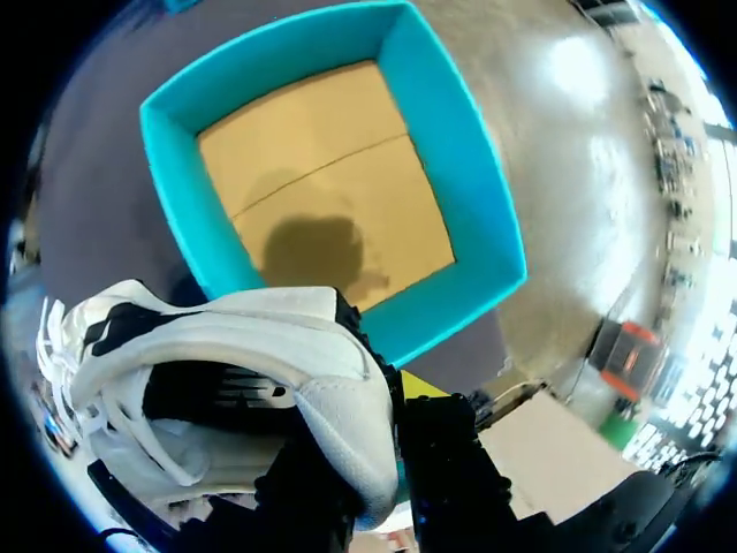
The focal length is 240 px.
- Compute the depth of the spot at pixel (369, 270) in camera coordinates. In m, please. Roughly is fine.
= 0.34
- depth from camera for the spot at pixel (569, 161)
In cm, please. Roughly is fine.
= 138
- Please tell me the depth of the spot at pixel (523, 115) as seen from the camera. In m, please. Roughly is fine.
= 1.16
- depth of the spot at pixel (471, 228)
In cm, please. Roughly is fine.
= 30
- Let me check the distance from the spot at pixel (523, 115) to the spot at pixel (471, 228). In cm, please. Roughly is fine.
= 161
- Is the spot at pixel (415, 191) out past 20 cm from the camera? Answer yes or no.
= Yes.
